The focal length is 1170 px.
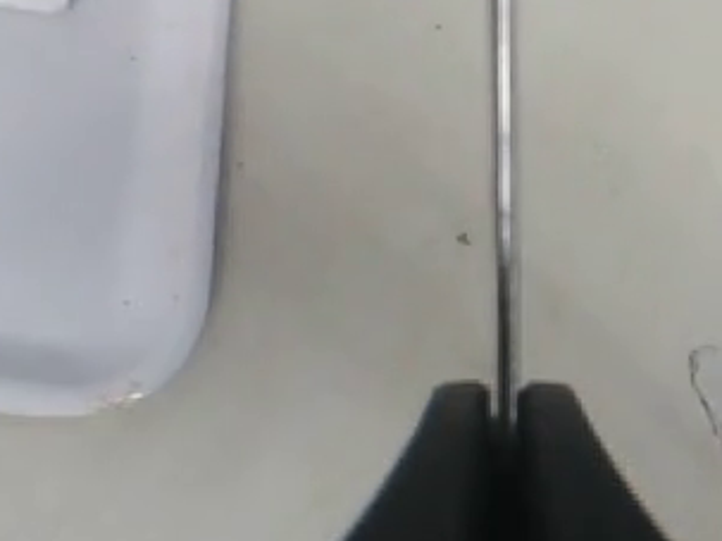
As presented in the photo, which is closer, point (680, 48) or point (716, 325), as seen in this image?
point (716, 325)

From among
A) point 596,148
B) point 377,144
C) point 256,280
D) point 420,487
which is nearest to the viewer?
point 420,487

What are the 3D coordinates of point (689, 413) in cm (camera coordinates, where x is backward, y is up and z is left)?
(-37.7, -4.6, -10.6)

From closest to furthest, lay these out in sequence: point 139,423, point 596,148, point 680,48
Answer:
point 139,423 → point 596,148 → point 680,48

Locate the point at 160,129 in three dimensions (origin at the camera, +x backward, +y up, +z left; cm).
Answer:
(-29.7, 3.5, 4.9)

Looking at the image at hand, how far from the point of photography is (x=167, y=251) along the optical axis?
28.6 centimetres

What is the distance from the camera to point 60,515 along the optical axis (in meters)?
0.260

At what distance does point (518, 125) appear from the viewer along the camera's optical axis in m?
0.374

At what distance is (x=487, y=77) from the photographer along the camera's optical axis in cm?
37.4

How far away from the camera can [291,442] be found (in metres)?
0.294

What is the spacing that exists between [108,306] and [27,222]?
0.026 metres

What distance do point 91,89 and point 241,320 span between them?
67mm

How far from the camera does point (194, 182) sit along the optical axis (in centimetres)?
29.4

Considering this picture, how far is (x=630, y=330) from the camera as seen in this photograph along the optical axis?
0.373m

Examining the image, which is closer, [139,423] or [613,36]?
[139,423]

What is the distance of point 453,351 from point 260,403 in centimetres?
6.3

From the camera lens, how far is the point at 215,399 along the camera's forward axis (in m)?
0.287

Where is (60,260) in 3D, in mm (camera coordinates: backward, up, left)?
(-275, 3, 67)

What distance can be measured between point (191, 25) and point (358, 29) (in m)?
0.058

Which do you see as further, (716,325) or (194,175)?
(716,325)

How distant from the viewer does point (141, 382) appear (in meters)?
0.269

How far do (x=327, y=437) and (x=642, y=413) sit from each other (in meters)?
0.115

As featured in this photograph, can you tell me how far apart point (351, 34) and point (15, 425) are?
0.150 metres
